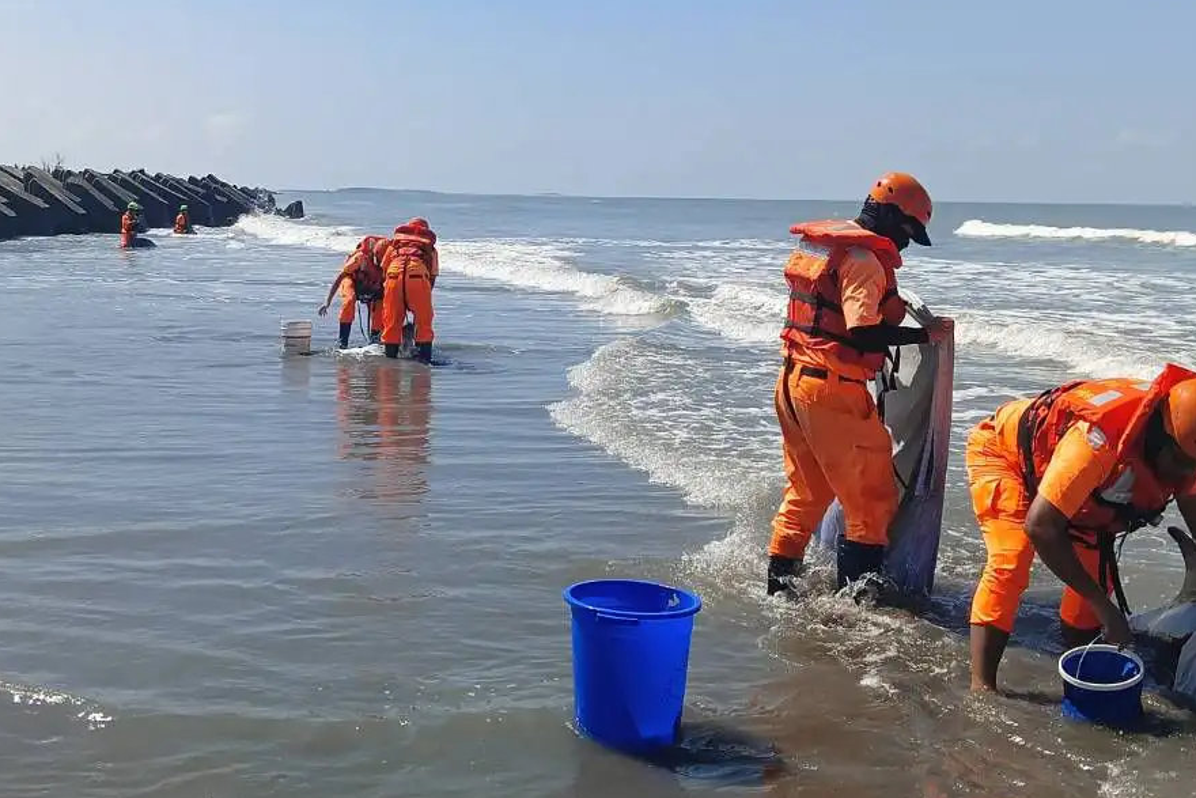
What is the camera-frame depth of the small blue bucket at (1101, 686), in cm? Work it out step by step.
Opposite edges: (1058, 676), (1145, 676)
Physical size across the view ~ 29.8 cm
Apparent size = 1145 - 1058 = 87 px
Focal length ~ 1370 px
Depth = focal length * physical size / apparent size = 1370 * 29.8 / 87 = 469.3 cm
